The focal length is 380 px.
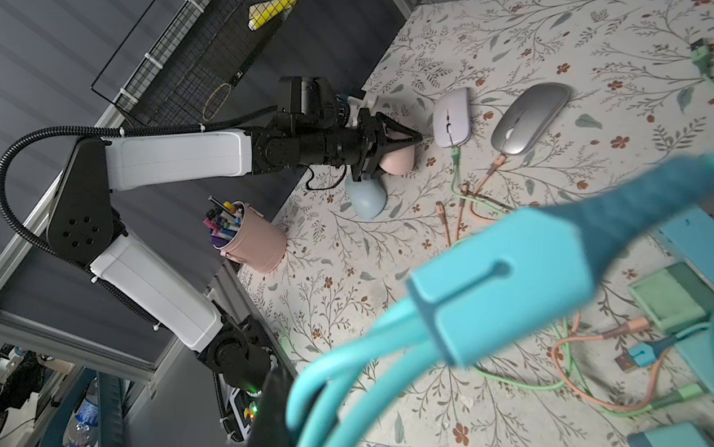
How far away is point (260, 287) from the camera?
0.756 metres

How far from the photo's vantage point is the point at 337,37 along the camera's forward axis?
0.828 metres

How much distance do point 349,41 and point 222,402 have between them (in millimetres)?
736

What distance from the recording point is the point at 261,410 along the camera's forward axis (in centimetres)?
8.3

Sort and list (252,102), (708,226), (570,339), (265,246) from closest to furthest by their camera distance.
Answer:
(708,226)
(570,339)
(265,246)
(252,102)

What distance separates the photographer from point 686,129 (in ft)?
1.459

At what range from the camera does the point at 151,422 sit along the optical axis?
775mm

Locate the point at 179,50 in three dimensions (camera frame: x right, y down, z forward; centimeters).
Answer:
(-33.1, -29.9, 63.8)

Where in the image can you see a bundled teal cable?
[496, 289]

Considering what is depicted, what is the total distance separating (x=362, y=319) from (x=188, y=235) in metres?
0.444

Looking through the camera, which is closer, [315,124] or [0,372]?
[315,124]

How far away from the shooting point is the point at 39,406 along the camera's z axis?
104.9 centimetres

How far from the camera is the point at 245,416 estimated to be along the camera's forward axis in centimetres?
62.2

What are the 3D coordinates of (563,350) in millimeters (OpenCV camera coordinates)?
(198, 113, 428)

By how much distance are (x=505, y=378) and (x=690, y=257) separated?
19.1 centimetres

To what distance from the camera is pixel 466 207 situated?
22.02 inches

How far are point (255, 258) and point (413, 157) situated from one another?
34.0 centimetres

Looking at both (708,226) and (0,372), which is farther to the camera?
(0,372)

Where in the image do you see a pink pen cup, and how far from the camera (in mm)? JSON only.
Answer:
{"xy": [254, 241], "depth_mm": 698}

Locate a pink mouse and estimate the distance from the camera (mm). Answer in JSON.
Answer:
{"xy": [399, 163], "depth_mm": 601}
